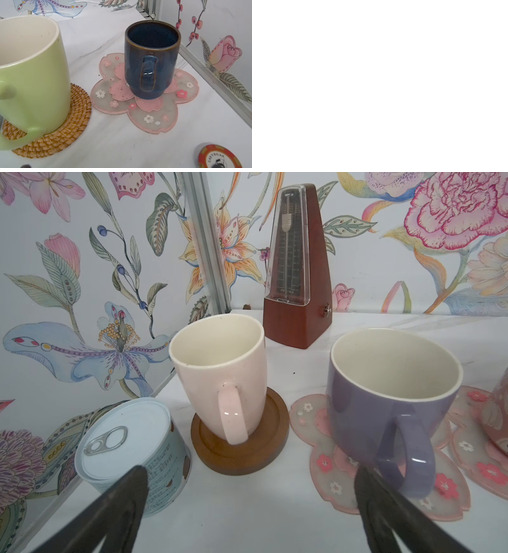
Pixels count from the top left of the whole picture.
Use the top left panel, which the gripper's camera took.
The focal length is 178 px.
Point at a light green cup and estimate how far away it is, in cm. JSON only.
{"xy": [20, 77], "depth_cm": 13.4}
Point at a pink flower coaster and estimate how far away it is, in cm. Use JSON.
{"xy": [157, 113], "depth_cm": 22.5}
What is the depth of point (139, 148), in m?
0.195
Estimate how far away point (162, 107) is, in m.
0.231
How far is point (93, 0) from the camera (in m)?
0.466
